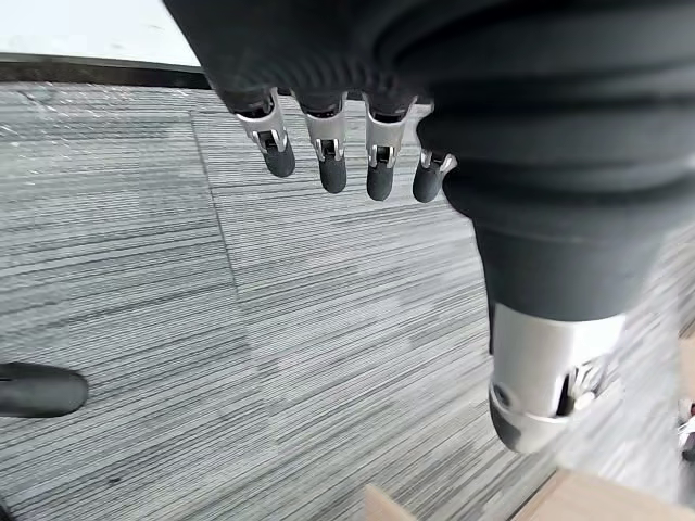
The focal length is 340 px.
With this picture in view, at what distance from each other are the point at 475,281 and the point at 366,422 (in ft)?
1.50

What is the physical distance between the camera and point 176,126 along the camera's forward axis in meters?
0.54

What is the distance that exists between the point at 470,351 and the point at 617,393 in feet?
2.84

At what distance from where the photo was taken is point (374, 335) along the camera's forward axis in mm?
729

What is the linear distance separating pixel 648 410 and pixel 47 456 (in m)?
2.00

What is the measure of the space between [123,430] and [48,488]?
0.10 meters

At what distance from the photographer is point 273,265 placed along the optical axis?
614mm

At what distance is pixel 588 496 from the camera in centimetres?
97.8

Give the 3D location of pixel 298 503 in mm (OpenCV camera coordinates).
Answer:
(-106, 411, 632)

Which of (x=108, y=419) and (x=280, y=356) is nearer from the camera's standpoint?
(x=108, y=419)

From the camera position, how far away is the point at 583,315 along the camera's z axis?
0.06 meters

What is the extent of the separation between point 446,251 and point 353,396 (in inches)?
16.36

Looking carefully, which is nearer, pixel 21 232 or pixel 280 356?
pixel 21 232

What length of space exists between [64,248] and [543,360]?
1.931 feet

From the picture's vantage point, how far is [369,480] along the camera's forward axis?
71.6 cm

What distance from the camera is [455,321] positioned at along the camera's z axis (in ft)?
2.82

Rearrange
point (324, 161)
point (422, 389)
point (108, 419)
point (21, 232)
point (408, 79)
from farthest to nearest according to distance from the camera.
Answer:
point (422, 389) → point (108, 419) → point (21, 232) → point (324, 161) → point (408, 79)

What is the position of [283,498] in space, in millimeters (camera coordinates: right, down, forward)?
(-129, 394, 618)

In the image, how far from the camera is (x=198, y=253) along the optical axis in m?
0.55

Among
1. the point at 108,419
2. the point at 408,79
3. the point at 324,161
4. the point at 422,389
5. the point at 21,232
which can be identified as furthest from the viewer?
the point at 422,389

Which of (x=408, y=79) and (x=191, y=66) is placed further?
(x=191, y=66)

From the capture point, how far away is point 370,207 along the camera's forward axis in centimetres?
72.9

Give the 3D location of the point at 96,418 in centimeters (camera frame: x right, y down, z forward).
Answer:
(-36.2, 19.3, 47.7)
